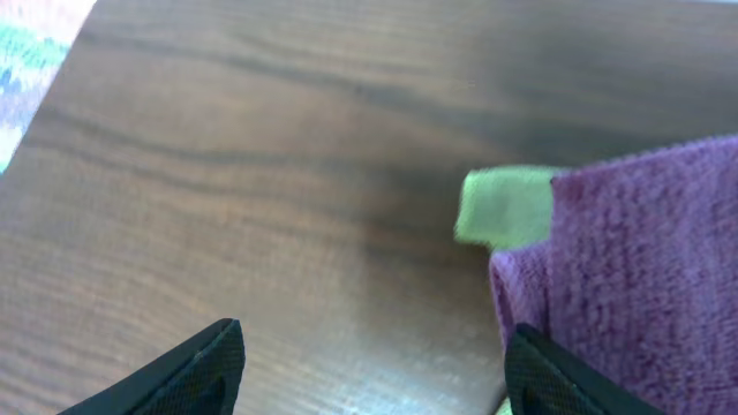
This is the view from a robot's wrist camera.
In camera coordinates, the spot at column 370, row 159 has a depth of 7.6 in.
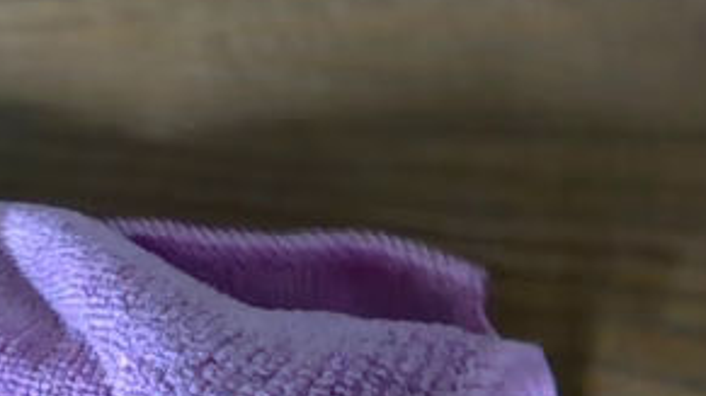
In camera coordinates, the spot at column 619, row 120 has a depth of 5.5 in.
